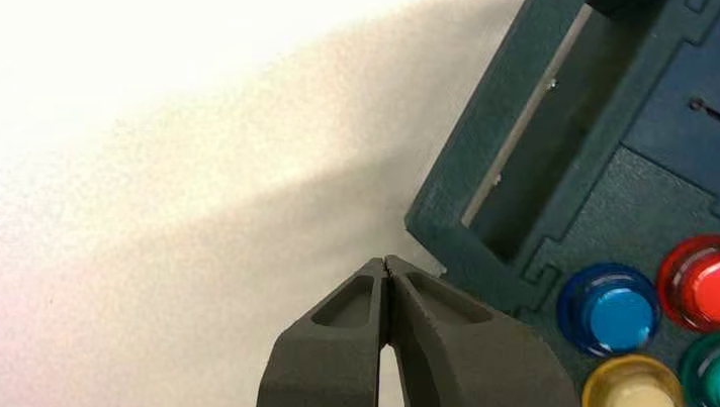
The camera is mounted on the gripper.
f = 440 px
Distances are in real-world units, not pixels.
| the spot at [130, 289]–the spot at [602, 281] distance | 22.4 cm |
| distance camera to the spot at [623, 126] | 14.3 cm |
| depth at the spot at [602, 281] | 14.2 cm |
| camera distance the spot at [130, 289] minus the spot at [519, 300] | 8.6 cm |
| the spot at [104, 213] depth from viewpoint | 23.1 cm |
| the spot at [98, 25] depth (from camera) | 21.8 cm |
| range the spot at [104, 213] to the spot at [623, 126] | 24.1 cm |
